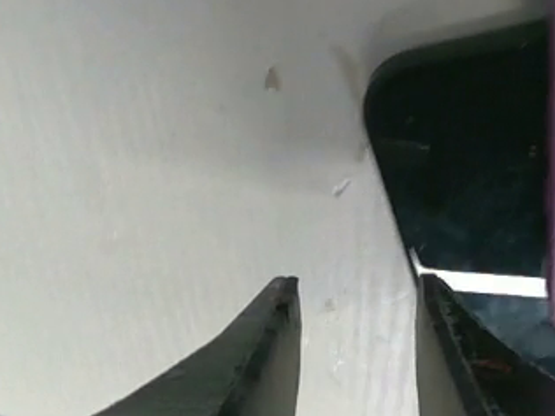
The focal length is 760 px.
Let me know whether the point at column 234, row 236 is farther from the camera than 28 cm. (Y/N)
N
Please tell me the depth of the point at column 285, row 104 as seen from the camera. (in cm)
16.0 cm
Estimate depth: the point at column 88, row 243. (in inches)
7.5 in
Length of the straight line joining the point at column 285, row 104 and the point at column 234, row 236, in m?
0.037 m
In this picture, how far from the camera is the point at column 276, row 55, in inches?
6.1 in
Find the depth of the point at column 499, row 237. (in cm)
15.9 cm
